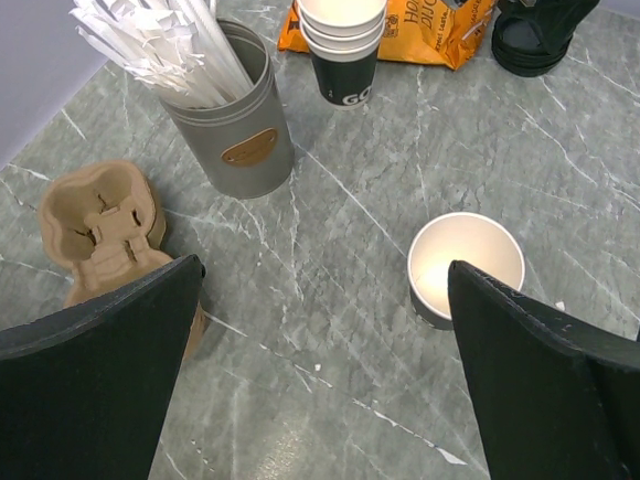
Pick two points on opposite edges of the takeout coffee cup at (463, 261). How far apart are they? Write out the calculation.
True size ≈ 9.3 cm
Edges: (410, 292), (511, 235)
Size in pixels = sqrt((511 - 410)^2 + (292 - 235)^2) = 116 px
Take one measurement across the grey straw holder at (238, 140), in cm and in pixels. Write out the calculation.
True size ≈ 9.7 cm
Edges: (187, 142), (276, 87)
Size in pixels = sqrt((276 - 187)^2 + (142 - 87)^2) = 105 px
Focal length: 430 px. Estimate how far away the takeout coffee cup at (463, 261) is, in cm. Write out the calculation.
Depth = focal length * true size / size in pixels = 430 * 9.3 / 116 = 34.5 cm
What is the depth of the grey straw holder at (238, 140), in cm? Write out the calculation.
Depth = focal length * true size / size in pixels = 430 * 9.7 / 105 = 39.7 cm
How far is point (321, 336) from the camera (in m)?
0.42
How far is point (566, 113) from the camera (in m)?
0.52
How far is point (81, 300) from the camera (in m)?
0.38
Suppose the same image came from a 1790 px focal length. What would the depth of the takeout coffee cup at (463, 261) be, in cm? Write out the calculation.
Depth = focal length * true size / size in pixels = 1790 * 9.3 / 116 = 143.5 cm
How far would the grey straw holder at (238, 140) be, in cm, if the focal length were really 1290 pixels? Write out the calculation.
Depth = focal length * true size / size in pixels = 1290 * 9.7 / 105 = 119.2 cm
